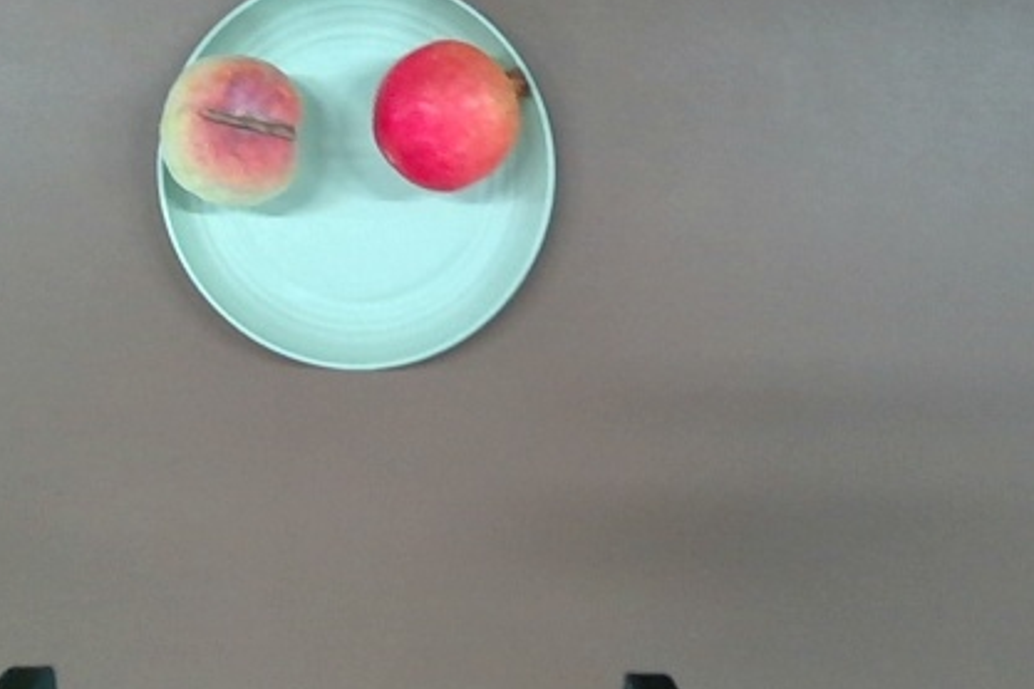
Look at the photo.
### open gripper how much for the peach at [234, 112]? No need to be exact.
7cm

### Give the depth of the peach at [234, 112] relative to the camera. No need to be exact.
51cm

